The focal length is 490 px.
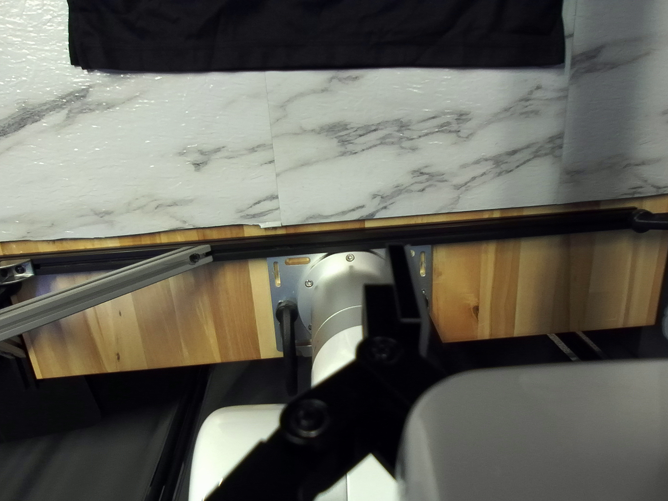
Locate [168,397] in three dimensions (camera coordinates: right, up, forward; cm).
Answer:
(-35.1, -31.2, 103.6)

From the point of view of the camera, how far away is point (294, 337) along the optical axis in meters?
0.57

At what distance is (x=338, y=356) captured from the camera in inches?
15.19

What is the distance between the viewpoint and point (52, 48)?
46.1cm

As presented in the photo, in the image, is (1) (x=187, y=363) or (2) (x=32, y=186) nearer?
(2) (x=32, y=186)

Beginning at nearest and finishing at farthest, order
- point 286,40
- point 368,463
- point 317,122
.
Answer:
point 368,463 → point 286,40 → point 317,122

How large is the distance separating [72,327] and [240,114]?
0.32m

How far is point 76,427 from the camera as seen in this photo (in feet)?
2.73

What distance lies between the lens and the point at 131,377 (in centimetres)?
103.0

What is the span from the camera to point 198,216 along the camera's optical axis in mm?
525

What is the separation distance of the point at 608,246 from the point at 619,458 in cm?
57.6

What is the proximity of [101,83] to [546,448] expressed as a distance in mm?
515

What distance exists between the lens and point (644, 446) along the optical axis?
66 mm

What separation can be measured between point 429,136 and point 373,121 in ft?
0.20

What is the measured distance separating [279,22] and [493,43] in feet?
0.68

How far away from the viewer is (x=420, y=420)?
0.246ft

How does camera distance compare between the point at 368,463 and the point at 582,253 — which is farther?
the point at 582,253

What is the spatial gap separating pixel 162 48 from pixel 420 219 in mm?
312

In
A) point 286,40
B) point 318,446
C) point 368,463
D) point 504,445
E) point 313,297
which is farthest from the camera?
point 313,297

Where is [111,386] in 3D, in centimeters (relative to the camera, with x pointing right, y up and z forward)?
(-44.6, -27.3, 98.3)

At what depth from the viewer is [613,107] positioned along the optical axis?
50.8cm

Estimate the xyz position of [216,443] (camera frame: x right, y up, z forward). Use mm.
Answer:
(-71, -117, 297)

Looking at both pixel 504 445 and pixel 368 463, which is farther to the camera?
pixel 368 463
